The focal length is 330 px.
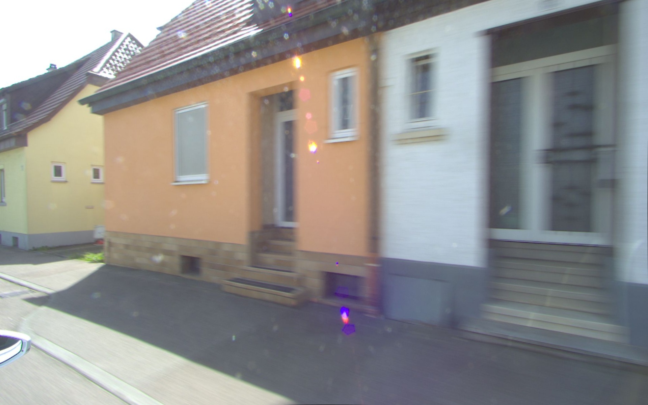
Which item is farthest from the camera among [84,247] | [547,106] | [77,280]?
[84,247]

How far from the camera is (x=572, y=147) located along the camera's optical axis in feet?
12.4

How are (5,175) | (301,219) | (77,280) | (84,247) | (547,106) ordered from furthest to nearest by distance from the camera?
1. (5,175)
2. (84,247)
3. (77,280)
4. (301,219)
5. (547,106)

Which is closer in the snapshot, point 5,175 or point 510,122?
point 510,122

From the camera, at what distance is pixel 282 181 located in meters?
6.16

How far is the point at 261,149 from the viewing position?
19.3ft

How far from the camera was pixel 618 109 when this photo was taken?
3534 millimetres

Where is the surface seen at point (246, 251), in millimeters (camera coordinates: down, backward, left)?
(689, -5522, 1301)

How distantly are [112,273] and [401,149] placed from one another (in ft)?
21.0

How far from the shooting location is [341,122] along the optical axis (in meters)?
4.63

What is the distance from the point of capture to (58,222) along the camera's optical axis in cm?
1211

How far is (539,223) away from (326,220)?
266cm

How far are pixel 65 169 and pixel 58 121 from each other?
1.66m

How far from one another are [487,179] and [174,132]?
5793mm

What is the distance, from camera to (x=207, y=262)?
6.08 m

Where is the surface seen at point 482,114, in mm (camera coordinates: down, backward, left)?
(-1000, -3658, -1744)

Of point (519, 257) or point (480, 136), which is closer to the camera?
point (480, 136)

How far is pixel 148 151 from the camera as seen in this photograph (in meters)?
7.17

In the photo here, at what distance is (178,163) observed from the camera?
6.67 m

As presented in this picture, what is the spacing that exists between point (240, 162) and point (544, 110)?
4390mm

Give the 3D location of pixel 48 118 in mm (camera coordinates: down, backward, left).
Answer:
(-3035, -11570, 9643)

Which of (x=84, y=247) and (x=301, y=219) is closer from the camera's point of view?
(x=301, y=219)

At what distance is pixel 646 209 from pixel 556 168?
41.1 inches
